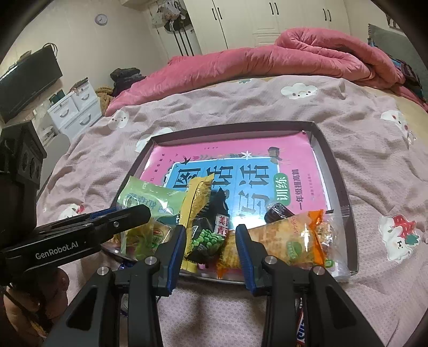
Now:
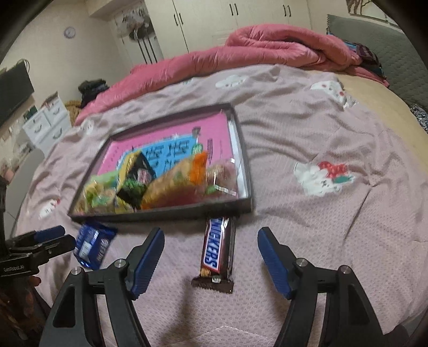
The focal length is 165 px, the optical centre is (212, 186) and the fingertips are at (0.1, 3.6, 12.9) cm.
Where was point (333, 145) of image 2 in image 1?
[408, 198]
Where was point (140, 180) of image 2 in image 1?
[219, 233]
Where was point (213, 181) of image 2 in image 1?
[327, 253]
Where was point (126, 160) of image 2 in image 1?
[190, 187]
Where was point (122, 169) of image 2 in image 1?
[186, 202]
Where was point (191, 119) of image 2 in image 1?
[263, 135]
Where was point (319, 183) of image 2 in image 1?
[396, 243]
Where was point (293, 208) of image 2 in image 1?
[380, 277]
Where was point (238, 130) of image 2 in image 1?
[329, 165]
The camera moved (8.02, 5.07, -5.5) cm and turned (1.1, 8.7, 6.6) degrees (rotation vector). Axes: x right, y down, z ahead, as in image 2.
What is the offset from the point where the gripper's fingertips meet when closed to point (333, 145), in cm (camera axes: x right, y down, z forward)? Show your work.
Match in image 1: (408, 198)
Lens distortion: too large to triangulate
Depth by eye ≈ 19.8 cm
Right of the camera ≈ 18.7 cm
Down from the camera ≈ -6.3 cm
From the fingertips = (right, down, depth) - fingertips = (18.7, -6.3, 19.8) - (0.1, 3.6, 12.9) = (18.6, -9.9, 6.9) cm
Would closing now pinch that exact spot? no
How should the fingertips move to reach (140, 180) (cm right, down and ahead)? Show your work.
Match in image 1: (219, 233)
Lens distortion: too large to triangulate
Depth by eye ≈ 19.4 cm
Right of the camera ≈ -9.0 cm
Down from the camera ≈ -0.7 cm
From the fingertips = (right, down, depth) - fingertips = (-9.0, -0.7, 19.4) - (0.1, 3.6, 12.9) = (-9.1, -4.3, 6.5) cm
Would closing now pinch that exact spot? no
